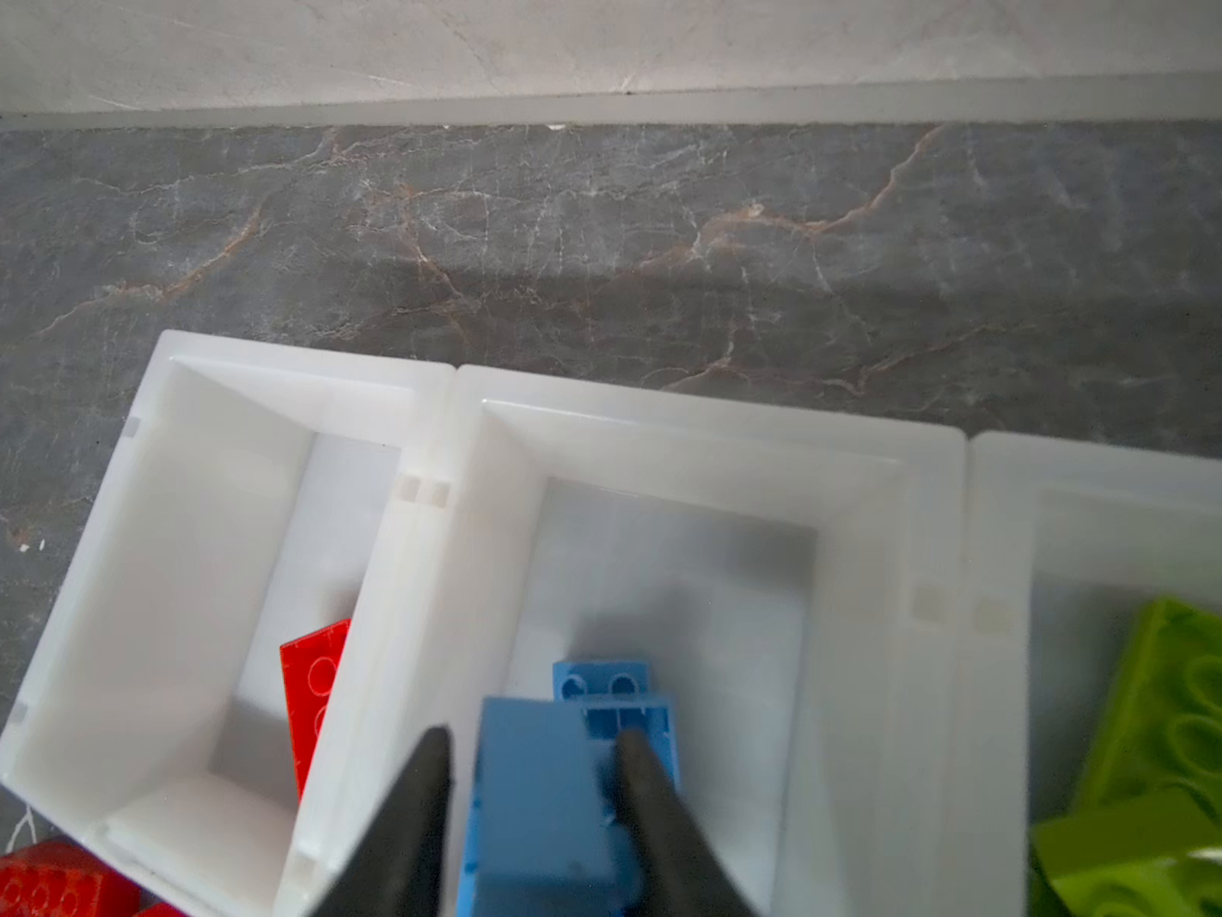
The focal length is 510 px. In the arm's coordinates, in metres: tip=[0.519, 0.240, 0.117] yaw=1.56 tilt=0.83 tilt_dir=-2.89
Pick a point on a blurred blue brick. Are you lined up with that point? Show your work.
Blurred blue brick: pixel (540, 785)
Going straight down, the gripper lands at: (528, 752)
Gap right in the image: about 0.006 m
Gap up in the image: about -0.001 m
Image right, in the arm's axes = (cos(yaw), sin(yaw)) = (cos(1.56), sin(1.56)) = (0.011, 1.000)
Image up, in the arm's axes = (-sin(yaw), cos(yaw)) = (-1.000, 0.011)
Move = gap right * image right + gap up * image up = 0.006 * (0.011, 1.000) + (-0.001) * (-1.000, 0.011) = (0.001, 0.006) m
Goal = tip + move = (0.519, 0.240) + (0.001, 0.006) = (0.520, 0.246) m
Length of the move = sqrt(0.001^2 + 0.006^2) = 0.006 m
Lined up (within 0.02 m)? 0.006 < 0.02, so yes
